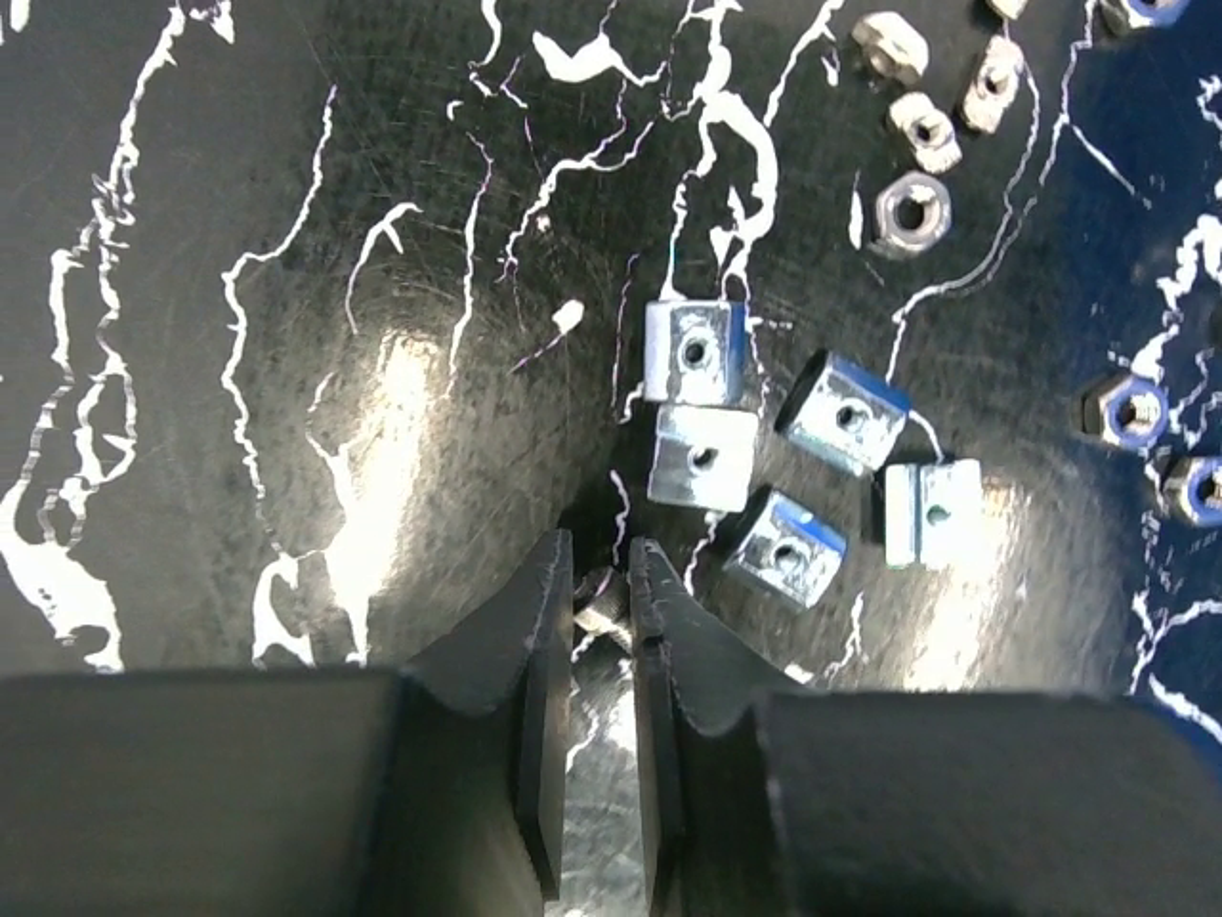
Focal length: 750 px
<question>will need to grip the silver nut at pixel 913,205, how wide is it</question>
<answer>0.014 metres</answer>
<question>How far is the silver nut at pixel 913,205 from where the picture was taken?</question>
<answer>0.143 metres</answer>
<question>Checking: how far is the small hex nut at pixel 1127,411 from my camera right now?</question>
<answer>0.151 metres</answer>
